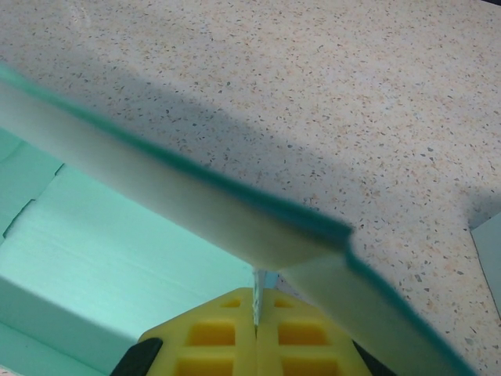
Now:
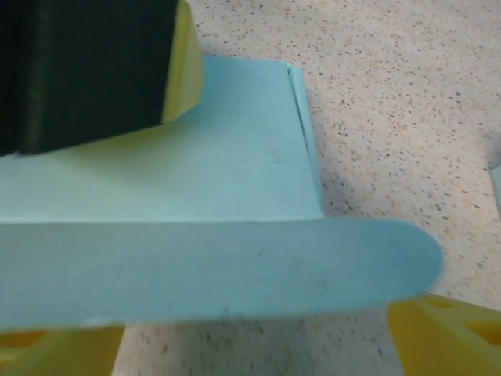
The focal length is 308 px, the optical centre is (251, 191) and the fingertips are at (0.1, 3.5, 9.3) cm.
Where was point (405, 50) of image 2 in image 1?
[373, 110]
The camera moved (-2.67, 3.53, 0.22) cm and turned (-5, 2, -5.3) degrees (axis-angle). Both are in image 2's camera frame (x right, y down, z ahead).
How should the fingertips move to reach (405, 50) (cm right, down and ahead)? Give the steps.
Same point in image 1: (373, 110)
Lens distortion: small
Corrected for the turn = (373, 110) rotated by (5, -2, 5.3) degrees = (372, 93)
Parallax in y = 93 − 50 = 43 px
Pixels from centre = 93 − 191 = -98 px
Depth = (focal length × move down − pixels from centre × move ahead) ÷ parallax = (308 × 3.53 − (-98) × 0.22) ÷ 43 = (1087.24 − (-21.56)) ÷ 43 = 1108.8 ÷ 43 = 25.8 cm
Right of the camera ≈ 13.0 cm
Down from the camera ≈ -12.0 cm
From the fingertips = (right, down, depth) − fingertips = (13.0, -12.0, 25.8) − (0.1, 3.5, 9.3) = (12.9, -15.5, 16.5) cm
If I closed now, would that point be between the fingertips? no
